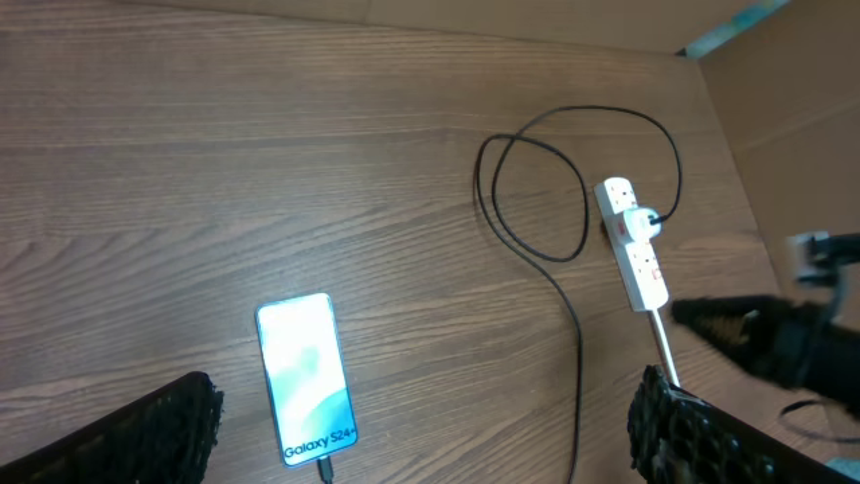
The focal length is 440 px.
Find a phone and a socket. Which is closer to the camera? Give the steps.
Phone: pixel (305, 378), depth ≈ 44.0 cm
Socket: pixel (642, 280), depth ≈ 65.2 cm
Depths: 44.0 < 65.2
Answer: phone
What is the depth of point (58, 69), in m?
0.42
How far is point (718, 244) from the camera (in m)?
0.80
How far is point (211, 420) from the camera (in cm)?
9.5
